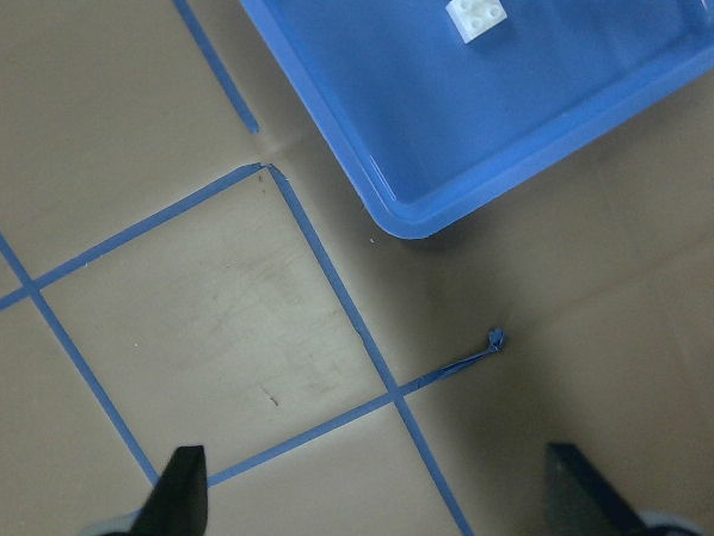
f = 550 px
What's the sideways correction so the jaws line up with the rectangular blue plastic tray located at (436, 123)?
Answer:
right by 0.068 metres
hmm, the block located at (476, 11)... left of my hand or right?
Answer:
right
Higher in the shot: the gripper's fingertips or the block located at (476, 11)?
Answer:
the block located at (476, 11)
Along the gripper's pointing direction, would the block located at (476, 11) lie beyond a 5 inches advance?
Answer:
yes
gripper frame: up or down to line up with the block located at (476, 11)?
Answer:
up
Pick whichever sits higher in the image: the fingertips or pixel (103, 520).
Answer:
the fingertips
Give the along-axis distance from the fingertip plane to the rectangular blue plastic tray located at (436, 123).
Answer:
0.312 metres
